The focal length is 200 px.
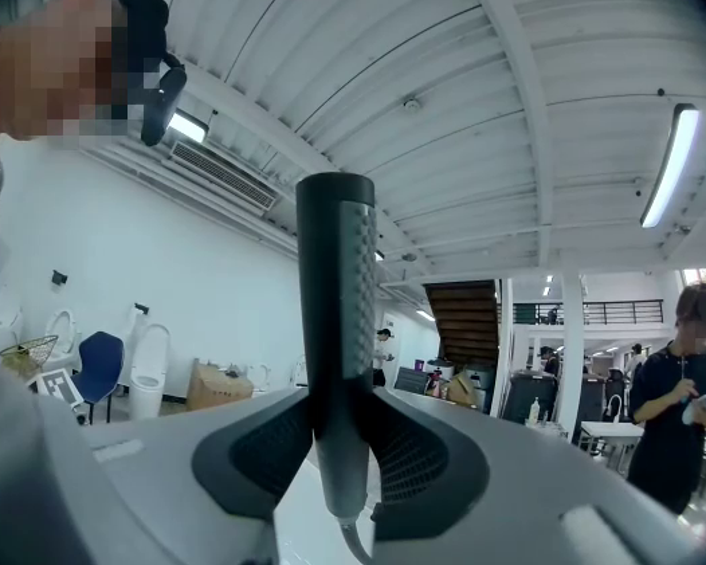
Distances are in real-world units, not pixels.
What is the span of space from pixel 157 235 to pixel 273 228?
61.54 inches

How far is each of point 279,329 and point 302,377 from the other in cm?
90.1

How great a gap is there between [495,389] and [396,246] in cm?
244.3

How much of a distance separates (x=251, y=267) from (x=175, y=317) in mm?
1285

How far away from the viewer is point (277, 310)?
10.215 ft

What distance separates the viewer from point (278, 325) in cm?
309.8

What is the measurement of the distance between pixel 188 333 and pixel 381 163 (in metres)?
3.01

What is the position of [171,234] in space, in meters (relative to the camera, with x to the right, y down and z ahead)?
(-2.361, -0.666, 2.086)

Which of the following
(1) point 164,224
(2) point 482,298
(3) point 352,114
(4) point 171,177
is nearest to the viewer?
(3) point 352,114

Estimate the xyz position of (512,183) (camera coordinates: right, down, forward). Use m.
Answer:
(1.450, -0.917, 1.514)

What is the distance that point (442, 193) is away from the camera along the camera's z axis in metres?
1.92

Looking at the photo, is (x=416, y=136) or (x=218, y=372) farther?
(x=218, y=372)

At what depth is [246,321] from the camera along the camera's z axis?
2743 millimetres

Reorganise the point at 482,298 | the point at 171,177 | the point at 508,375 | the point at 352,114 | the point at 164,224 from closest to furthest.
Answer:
the point at 352,114 < the point at 171,177 < the point at 164,224 < the point at 508,375 < the point at 482,298

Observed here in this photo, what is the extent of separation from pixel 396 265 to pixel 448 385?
7.295 feet

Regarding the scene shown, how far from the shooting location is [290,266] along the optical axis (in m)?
3.37

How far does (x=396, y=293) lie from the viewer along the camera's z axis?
4.37 metres

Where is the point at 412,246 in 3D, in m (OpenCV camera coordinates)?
(0.779, -0.476, 2.603)

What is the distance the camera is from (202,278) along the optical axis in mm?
2356

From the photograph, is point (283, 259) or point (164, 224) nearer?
point (164, 224)

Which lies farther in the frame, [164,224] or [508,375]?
[508,375]

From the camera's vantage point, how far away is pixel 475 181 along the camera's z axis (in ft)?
5.42

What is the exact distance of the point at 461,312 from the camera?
3.83m
